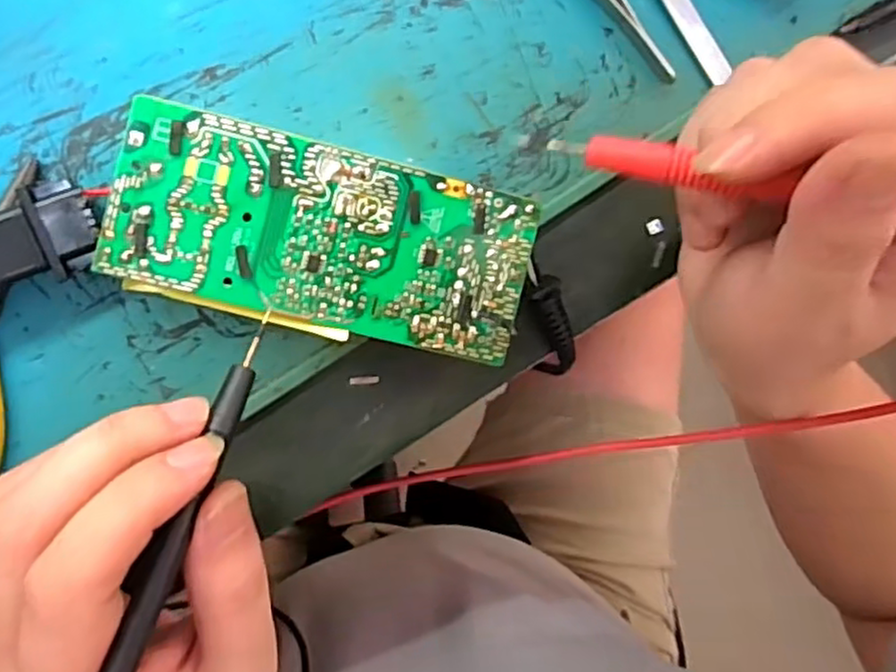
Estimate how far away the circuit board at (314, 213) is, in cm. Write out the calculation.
Endpoints: (112, 179), (524, 287)
True size ~ 14.3 cm
Apparent size = sqrt((524 - 112)**2 + (287 - 179)**2) = 426 px
Focal length ~ 700 px
Depth = focal length * true size / apparent size = 700 * 14.3 / 426 = 23.5 cm
